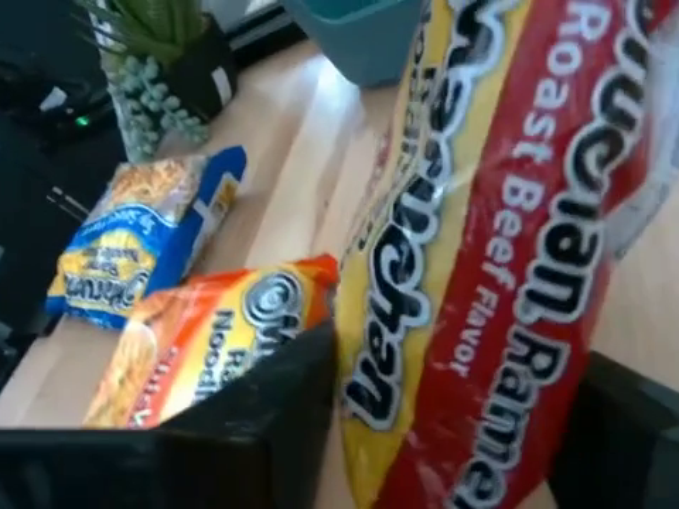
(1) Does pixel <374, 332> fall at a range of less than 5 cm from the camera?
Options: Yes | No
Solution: No
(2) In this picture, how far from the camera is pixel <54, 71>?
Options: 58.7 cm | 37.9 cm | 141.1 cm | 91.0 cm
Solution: 58.7 cm
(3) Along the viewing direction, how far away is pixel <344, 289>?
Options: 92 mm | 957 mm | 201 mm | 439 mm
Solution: 92 mm
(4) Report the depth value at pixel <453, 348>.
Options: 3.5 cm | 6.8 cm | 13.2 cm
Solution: 6.8 cm
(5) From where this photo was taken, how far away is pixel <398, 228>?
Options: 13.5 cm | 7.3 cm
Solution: 7.3 cm
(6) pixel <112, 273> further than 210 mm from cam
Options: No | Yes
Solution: Yes
